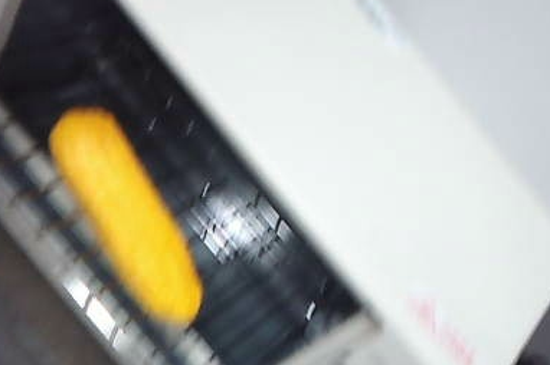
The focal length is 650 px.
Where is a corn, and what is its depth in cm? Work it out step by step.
Location: (124, 214)
Edge pixels: (68, 113), (191, 324)
Span in pixels = √((191 - 68)² + (324 - 113)²) = 244 px
Physical span ≈ 13.7 cm
Distance = focal length · physical span / span in pixels = 650 · 13.7 / 244 = 36.5 cm
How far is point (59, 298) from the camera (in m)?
0.430
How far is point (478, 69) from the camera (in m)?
0.730
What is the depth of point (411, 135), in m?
0.394
